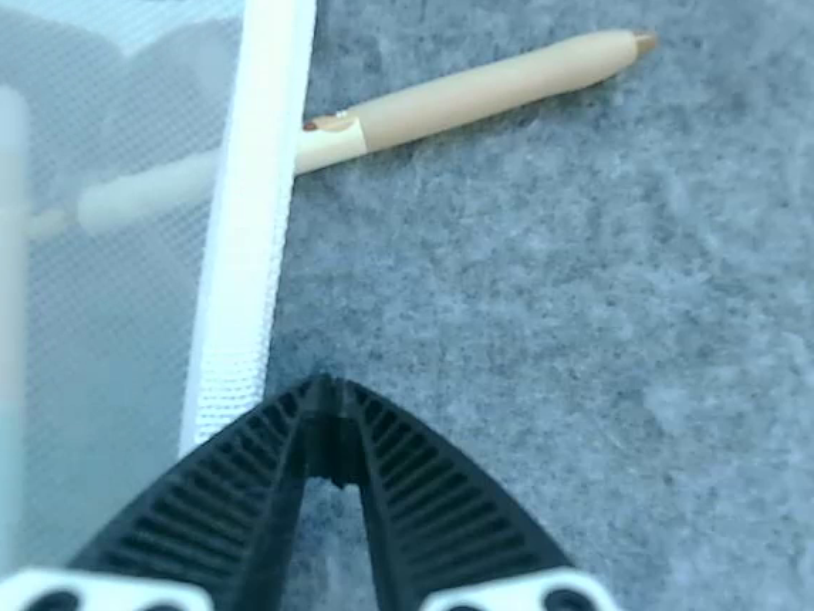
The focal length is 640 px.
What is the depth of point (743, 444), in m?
0.132
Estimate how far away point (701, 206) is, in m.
0.141
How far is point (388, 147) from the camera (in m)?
0.142
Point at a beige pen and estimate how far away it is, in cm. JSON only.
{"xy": [475, 91], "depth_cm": 14.0}
